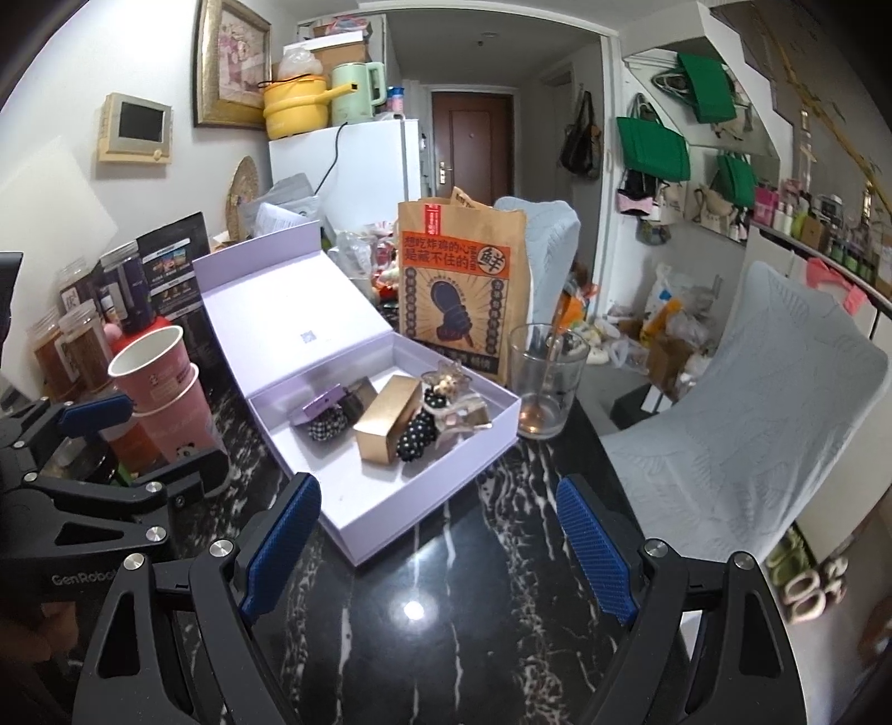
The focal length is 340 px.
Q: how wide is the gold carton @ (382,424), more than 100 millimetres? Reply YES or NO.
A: NO.
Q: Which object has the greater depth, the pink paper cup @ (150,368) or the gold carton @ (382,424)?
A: The gold carton.
